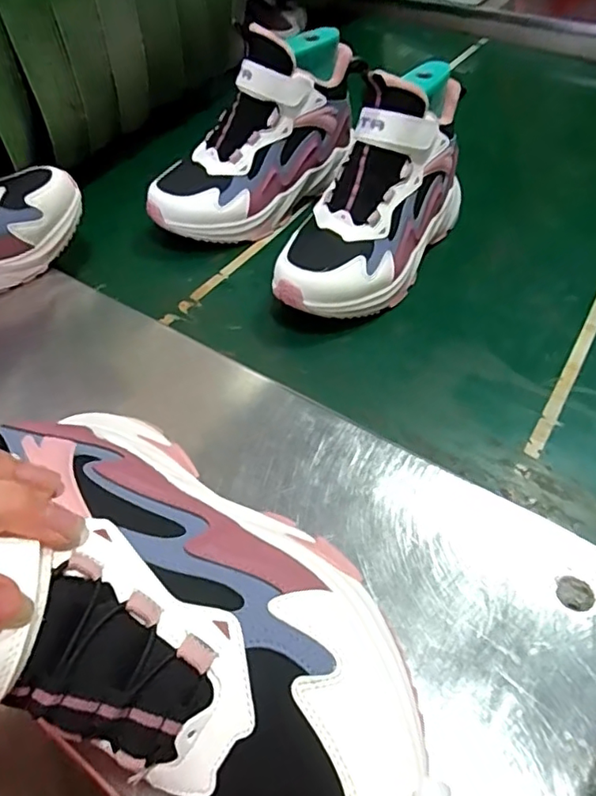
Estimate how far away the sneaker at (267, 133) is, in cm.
54.9
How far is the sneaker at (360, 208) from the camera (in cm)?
47.4
